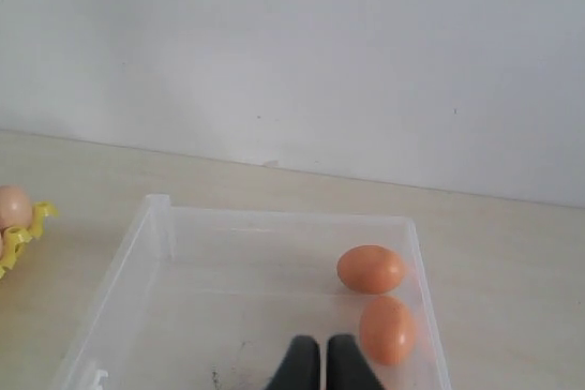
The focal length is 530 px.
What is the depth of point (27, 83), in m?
0.665
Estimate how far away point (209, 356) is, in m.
0.425
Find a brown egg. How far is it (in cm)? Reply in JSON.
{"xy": [371, 269], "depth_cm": 44.8}
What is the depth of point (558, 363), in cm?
43.3
